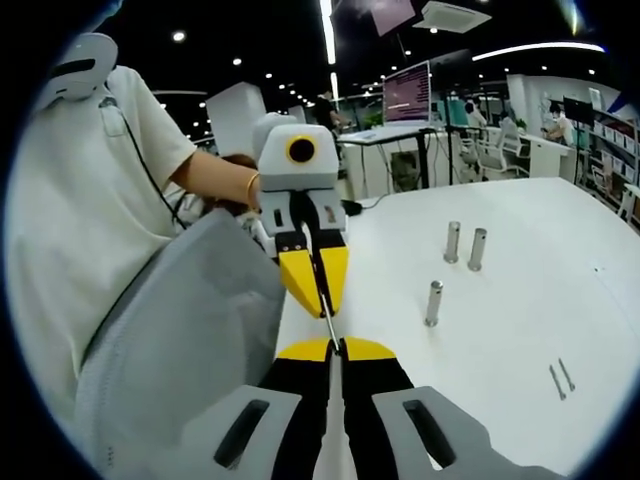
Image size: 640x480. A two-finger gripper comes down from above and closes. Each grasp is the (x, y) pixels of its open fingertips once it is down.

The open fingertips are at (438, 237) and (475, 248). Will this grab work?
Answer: No

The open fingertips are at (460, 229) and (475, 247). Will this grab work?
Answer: No

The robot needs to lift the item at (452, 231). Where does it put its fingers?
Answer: [[440, 239], [465, 242]]

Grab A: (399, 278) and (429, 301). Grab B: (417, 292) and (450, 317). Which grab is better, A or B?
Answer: B

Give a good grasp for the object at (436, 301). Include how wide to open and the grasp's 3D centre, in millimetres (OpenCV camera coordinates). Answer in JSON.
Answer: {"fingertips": [[420, 306], [446, 301]], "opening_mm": 31, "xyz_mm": [113, 65, 206]}

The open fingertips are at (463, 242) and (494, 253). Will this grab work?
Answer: Yes

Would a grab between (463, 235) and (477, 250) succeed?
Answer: No

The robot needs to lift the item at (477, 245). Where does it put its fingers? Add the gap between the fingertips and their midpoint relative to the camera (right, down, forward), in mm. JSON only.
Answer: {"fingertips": [[465, 246], [490, 252]], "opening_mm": 42, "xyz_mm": [217, 7, 256]}

